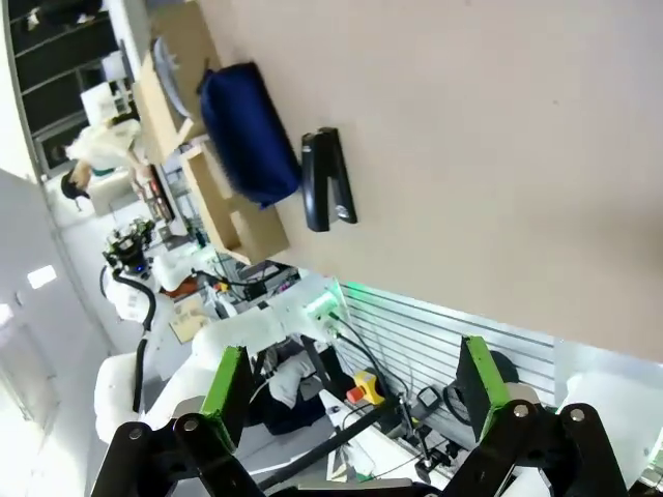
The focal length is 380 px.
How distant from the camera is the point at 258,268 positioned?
2.871m

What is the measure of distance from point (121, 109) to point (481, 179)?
16.958 ft

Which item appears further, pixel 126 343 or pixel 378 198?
pixel 126 343

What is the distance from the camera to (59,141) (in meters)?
4.752

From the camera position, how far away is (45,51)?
426.3 centimetres

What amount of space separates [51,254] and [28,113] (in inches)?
100.47

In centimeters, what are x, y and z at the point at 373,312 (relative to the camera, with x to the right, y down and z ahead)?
(9.6, 12.9, 85.7)

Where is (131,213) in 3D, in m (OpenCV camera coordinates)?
(-3.132, -0.657, 5.328)

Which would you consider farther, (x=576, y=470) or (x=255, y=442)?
(x=255, y=442)

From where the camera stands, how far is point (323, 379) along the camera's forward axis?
2.411m

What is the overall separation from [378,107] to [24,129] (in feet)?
21.203

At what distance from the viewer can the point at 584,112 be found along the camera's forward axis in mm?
176

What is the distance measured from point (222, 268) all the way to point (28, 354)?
1999 mm

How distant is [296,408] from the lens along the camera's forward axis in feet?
9.455

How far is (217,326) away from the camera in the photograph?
2.793ft

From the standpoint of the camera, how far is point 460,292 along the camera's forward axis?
1.162 ft

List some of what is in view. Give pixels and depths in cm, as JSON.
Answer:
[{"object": "navy case", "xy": [242, 135], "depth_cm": 50.2}, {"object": "black bar", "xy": [327, 194], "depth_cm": 42.6}]

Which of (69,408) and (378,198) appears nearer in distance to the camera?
(378,198)
